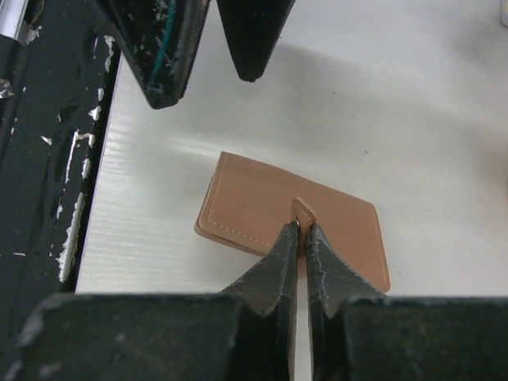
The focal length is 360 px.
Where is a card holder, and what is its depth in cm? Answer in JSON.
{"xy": [248, 205], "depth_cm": 17.3}
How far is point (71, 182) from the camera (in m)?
0.194
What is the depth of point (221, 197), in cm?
17.0
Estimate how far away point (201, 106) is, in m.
0.230
